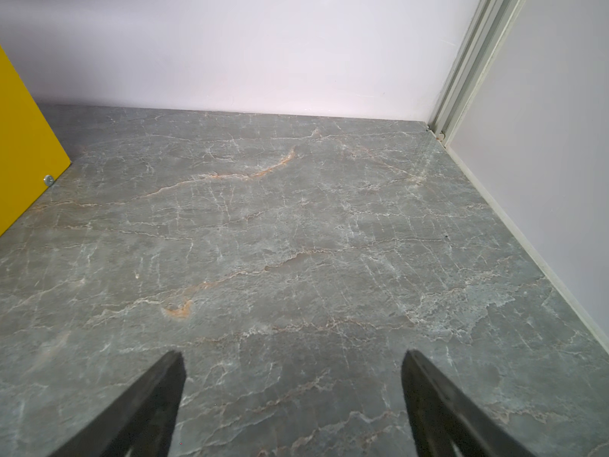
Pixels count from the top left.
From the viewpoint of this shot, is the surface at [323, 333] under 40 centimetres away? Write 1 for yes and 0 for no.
1
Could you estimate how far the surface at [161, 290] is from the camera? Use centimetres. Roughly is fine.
Maybe 19 centimetres.
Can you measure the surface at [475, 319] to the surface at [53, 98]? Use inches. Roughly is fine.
~23 inches
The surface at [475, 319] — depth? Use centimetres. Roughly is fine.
About 20 centimetres from the camera.
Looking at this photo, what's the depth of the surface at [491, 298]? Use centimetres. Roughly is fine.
Roughly 21 centimetres from the viewpoint.
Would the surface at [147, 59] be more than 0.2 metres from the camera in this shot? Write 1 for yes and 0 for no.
1
